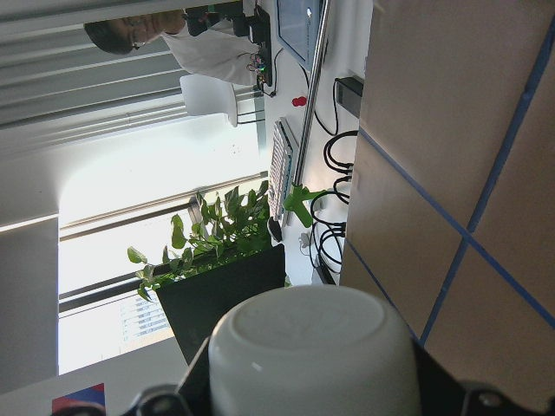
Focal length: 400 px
1. How far away from the viewer does the spot at (117, 367) sit, in inches?
96.8 inches
2. From this vantage point, how far off is the spot at (358, 238), in inches?
28.0 inches
3. How do the spot at (240, 307) and the spot at (371, 38) compare, which is closer to the camera?
the spot at (240, 307)
